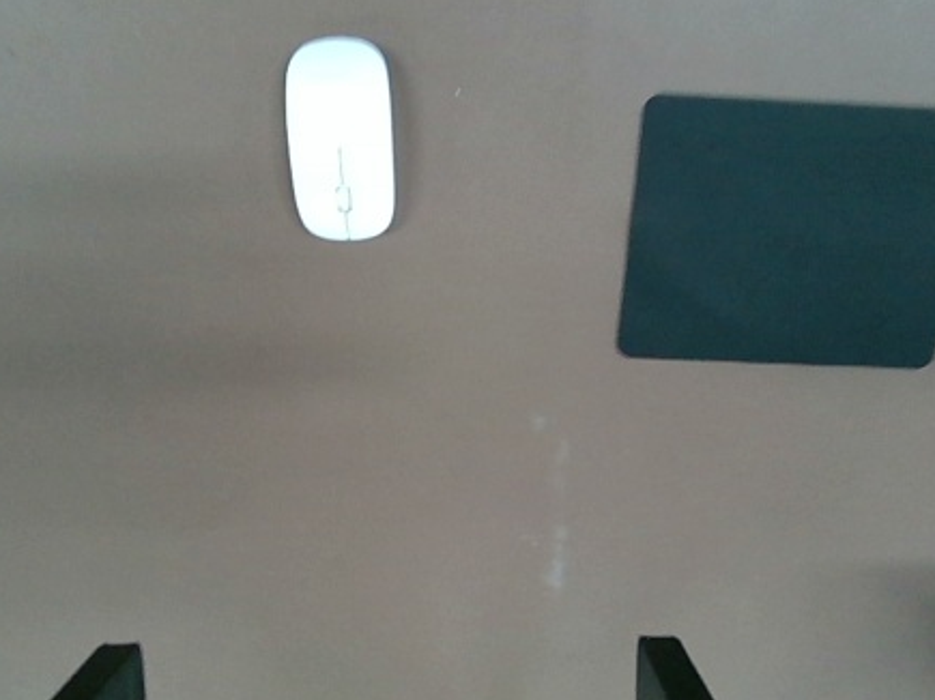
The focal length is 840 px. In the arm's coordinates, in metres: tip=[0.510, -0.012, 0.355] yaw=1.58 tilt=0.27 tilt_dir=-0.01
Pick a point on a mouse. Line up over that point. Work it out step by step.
Mouse: pixel (338, 95)
Spot straight below the gripper: (431, 231)
Offset right in the picture ~ -0.049 m
Offset up in the picture ~ 0.080 m
Picture right, in the arm's axes = (cos(yaw), sin(yaw)) = (cos(1.58), sin(1.58)) = (-0.009, 1.000)
Picture up, in the arm's axes = (-sin(yaw), cos(yaw)) = (-1.000, -0.009)
Move = offset right * picture right + offset up * picture up = -0.049 * (-0.009, 1.000) + 0.080 * (-1.000, -0.009) = (-0.080, -0.050) m
New position = tip + move = (0.510, -0.012) + (-0.080, -0.050) = (0.430, -0.062) m
Length of the move = sqrt((-0.080)**2 + (-0.050)**2) = 0.094 m
Lined up to begin with (within 0.02 m)? 0.094 >= 0.02, so no
